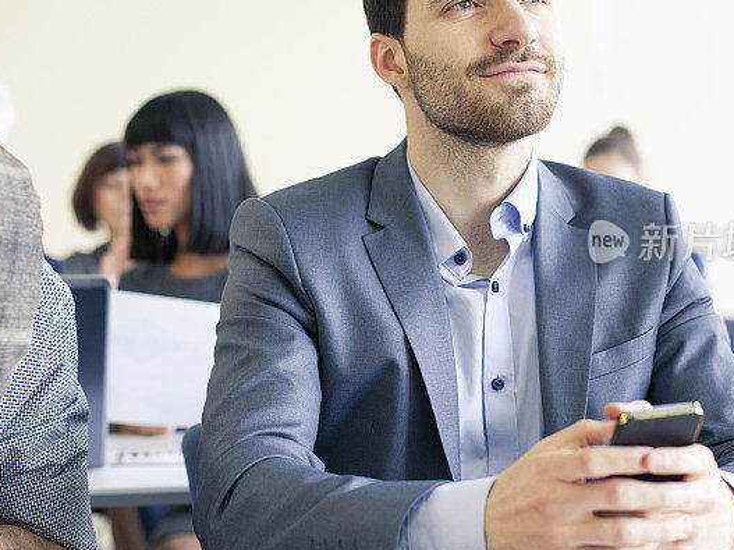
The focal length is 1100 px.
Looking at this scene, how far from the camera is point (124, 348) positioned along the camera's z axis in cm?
249

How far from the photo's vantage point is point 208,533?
1359mm

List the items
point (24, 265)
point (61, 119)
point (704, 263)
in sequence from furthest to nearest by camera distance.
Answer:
point (61, 119) > point (704, 263) > point (24, 265)

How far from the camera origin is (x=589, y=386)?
158cm

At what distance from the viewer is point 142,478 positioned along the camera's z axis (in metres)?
2.25

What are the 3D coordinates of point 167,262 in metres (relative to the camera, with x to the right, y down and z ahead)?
(-0.65, -0.04, 3.55)

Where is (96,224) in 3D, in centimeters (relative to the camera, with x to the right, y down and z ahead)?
(-127, -24, 511)

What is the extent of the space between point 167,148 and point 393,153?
5.87 feet

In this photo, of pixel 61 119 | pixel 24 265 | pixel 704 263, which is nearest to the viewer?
pixel 24 265

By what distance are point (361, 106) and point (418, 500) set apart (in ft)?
15.1

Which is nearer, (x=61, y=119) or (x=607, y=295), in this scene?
(x=607, y=295)

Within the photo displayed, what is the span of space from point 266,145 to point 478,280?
408 centimetres

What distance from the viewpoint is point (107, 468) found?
235cm

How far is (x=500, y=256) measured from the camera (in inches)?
67.9

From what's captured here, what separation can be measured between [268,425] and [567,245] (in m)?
0.57

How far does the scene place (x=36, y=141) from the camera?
17.8ft

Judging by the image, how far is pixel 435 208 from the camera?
1.73 m

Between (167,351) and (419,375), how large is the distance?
109 cm

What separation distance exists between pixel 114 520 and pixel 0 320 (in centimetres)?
238

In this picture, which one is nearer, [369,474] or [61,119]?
[369,474]

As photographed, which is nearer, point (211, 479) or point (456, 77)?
point (211, 479)

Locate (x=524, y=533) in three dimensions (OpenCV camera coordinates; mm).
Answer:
(162, 266, 1140)

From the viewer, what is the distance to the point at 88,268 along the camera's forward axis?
4.32 meters
